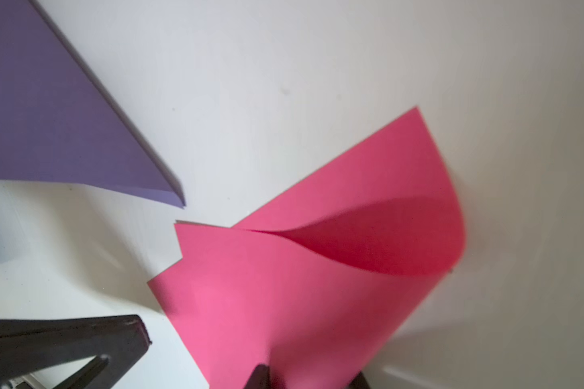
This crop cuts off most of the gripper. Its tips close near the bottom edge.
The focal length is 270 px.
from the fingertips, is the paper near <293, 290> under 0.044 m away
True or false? True
